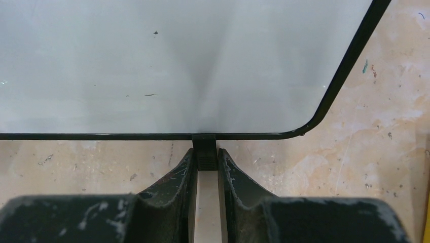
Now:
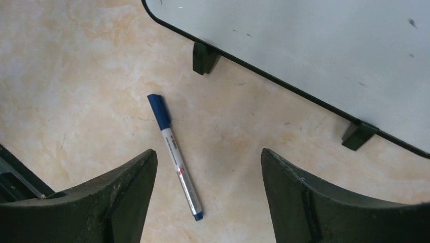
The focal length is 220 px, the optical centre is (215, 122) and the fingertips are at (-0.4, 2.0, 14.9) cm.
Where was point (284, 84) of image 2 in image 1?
[92, 136]
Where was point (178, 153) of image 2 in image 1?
out of view
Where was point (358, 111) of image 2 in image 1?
[189, 127]
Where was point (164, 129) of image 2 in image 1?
out of view
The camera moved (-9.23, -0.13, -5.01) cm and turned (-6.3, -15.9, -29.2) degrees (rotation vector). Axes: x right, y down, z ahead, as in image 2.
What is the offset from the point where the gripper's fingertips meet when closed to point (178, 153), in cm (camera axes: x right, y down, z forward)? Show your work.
Match in image 1: out of view, so can't triangulate
Depth by eye ~ 23.2 cm
Right of the camera = (x - centre x) * depth / focal length = (178 - 215) * 23.2 / 220 = -3.9 cm
Down from the camera = (y - centre y) * depth / focal length = (153 - 122) * 23.2 / 220 = 3.3 cm
From the fingertips = (right, down, depth) - fingertips = (-3.9, 3.3, 23.2) - (-0.4, 2.0, 14.9) = (-3.5, 1.3, 8.3) cm
Between the fingers? no
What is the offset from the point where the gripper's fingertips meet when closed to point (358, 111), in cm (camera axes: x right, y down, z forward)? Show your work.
Match in image 1: (189, 127)
Lens distortion: small
With the camera's turn undone = (189, 127) rotated by (6.3, 15.9, 29.2) degrees = (255, 106)
Parallax in x = 255 - 358 = -103 px
Pixels from centre = 255 - 215 = 40 px
Depth = (focal length * move right - pixels from centre * move ahead) / parallax = (220 * (-9.23) - 40 * (-5.01)) / (-103) = (-2030.6 - (-200.4)) / (-103) = -1830.2 / (-103) = 17.8 cm
Right of the camera = (x - centre x) * depth / focal length = (358 - 215) * 17.8 / 220 = 11.6 cm
Down from the camera = (y - centre y) * depth / focal length = (111 - 122) * 17.8 / 220 = -0.9 cm
From the fingertips = (right, down, depth) - fingertips = (11.6, -0.9, 17.8) - (-0.4, 2.0, 14.9) = (12.0, -2.9, 2.9) cm
Between the fingers? no
